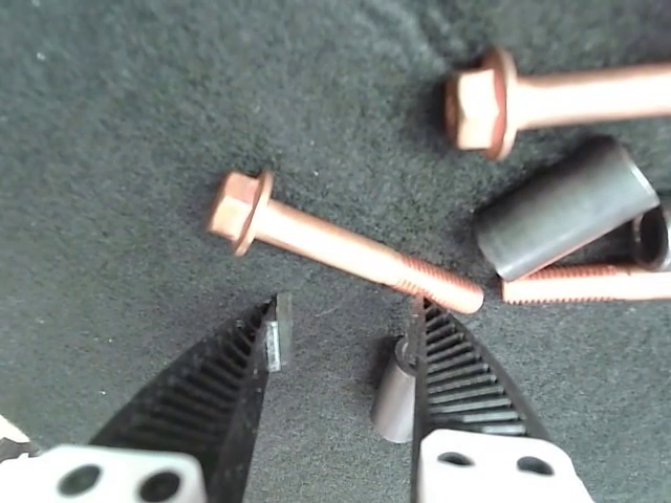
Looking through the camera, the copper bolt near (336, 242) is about 0.11 meters away.
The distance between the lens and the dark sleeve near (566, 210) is 0.09 meters.
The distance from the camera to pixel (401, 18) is 0.09 meters.
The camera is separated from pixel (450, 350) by 0.10 meters.
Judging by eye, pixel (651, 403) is 0.13 meters from the camera.
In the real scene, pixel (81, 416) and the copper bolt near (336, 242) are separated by 0.13 meters, point to point.
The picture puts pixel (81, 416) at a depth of 0.18 meters.
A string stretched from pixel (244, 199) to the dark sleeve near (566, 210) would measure 0.06 meters.
